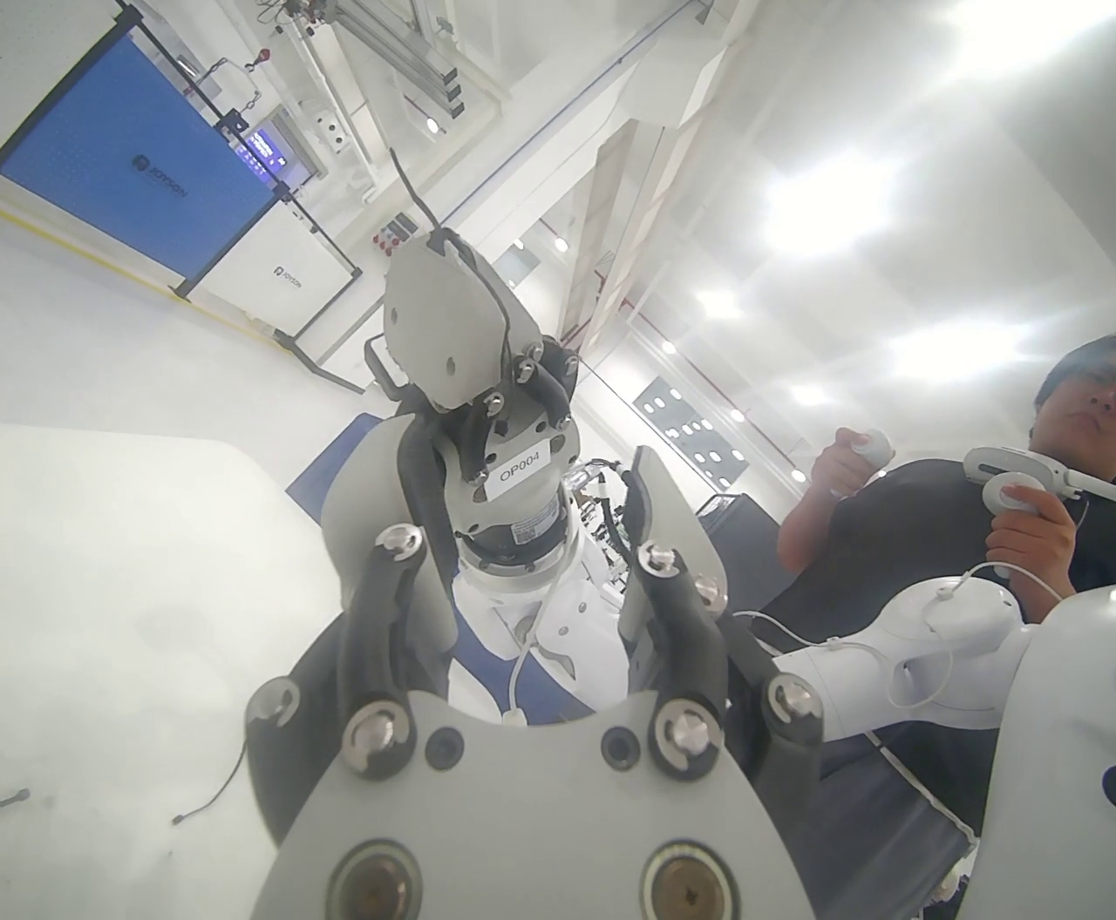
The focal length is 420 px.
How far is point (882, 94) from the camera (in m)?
3.589
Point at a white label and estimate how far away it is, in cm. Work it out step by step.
Pixel: (525, 464)
Edges: (486, 489), (549, 449)
Size in pixels = √((549 − 486)² + (489 − 449)²) = 75 px
Physical size ≈ 3.3 cm
Depth = focal length × physical size / size in pixels = 420 × 3.3 / 75 = 18.5 cm
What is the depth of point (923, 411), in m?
5.354
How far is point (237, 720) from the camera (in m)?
0.313
